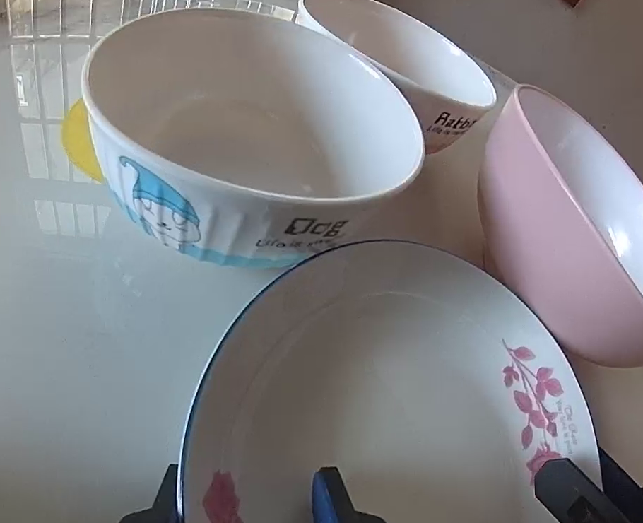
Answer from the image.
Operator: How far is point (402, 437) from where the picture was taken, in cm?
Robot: Point (402, 437) sits about 14.3 centimeters away.
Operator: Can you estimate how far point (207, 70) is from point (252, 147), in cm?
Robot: About 4.1 centimeters, straight-line.
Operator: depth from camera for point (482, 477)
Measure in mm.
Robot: Looks like 148 millimeters.
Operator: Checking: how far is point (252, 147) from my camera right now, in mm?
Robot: Roughly 188 millimeters.
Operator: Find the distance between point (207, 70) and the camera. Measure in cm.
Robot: Around 16.4 centimeters.
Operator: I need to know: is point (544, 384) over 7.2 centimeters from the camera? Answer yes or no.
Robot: yes
